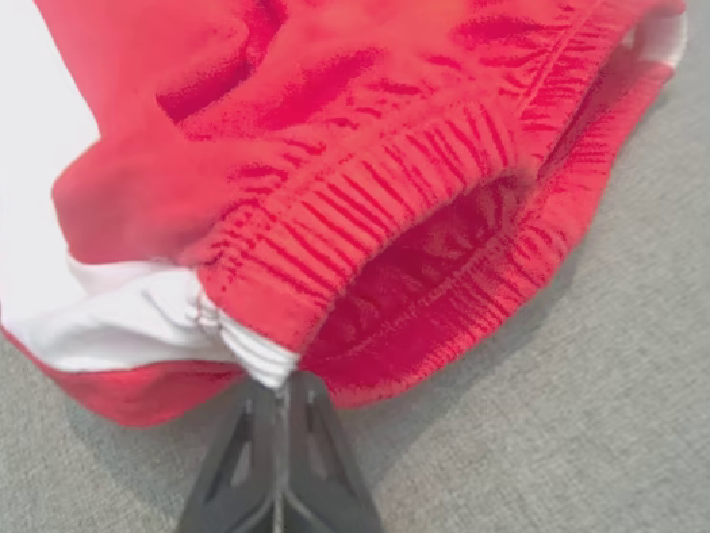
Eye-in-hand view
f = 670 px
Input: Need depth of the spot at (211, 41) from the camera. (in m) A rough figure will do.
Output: 0.17 m
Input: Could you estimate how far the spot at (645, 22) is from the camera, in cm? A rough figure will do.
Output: 22 cm
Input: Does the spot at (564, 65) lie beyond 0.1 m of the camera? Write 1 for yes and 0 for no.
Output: 1
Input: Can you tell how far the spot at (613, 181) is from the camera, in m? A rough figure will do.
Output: 0.21 m
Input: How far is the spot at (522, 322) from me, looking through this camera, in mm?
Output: 178 mm
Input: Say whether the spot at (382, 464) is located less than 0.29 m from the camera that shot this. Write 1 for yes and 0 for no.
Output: 1
